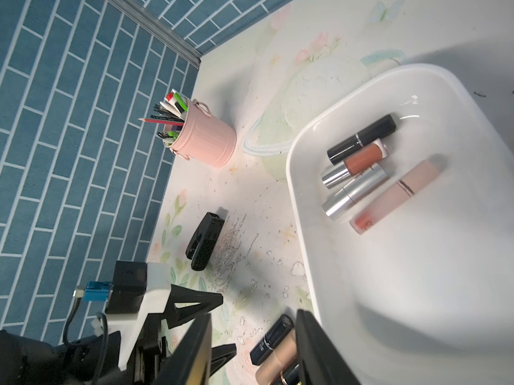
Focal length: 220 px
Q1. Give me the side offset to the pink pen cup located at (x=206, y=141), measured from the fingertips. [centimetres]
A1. Roughly 8.4 centimetres left for the pink pen cup located at (x=206, y=141).

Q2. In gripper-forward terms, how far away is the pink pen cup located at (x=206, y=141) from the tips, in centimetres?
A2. Roughly 36.3 centimetres.

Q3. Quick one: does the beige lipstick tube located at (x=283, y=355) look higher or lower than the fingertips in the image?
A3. The beige lipstick tube located at (x=283, y=355) is lower in the image.

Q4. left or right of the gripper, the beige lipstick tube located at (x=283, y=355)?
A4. Right, that's it.

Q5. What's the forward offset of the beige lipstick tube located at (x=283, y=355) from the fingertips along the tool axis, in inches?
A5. 4.0 inches from the fingertips.

